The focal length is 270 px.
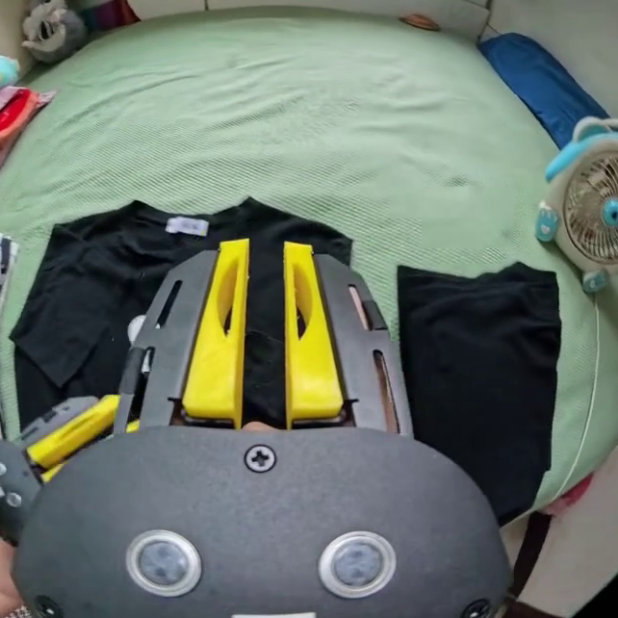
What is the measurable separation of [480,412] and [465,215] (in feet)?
0.977

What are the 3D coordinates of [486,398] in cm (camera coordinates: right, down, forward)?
(20.0, 10.6, 26.8)

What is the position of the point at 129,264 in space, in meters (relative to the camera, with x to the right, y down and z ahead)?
(-0.248, -0.054, 0.317)

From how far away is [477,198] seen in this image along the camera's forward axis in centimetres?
40.4

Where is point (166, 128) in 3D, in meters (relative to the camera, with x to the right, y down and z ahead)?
(-0.271, -0.340, 0.392)

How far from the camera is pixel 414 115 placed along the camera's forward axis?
45.9cm

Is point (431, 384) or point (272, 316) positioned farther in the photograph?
point (272, 316)

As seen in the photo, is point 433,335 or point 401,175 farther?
point 401,175

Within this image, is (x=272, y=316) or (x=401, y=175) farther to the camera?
(x=401, y=175)

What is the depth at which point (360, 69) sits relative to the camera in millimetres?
503

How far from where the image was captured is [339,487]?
49 mm

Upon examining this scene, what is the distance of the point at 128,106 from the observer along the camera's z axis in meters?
0.406

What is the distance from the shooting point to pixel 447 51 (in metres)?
0.608

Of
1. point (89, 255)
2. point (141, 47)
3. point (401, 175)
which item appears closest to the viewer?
point (89, 255)

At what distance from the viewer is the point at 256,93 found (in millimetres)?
447

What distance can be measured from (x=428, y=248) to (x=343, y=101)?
14.43 inches

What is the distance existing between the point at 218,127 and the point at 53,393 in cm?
52.2

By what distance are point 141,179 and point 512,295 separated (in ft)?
1.871

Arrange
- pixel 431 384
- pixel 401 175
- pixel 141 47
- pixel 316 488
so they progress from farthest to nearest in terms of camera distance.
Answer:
1. pixel 141 47
2. pixel 401 175
3. pixel 431 384
4. pixel 316 488

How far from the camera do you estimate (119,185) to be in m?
0.346

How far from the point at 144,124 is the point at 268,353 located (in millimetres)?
507

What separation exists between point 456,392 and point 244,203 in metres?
0.352

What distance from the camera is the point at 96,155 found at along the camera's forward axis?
360 millimetres
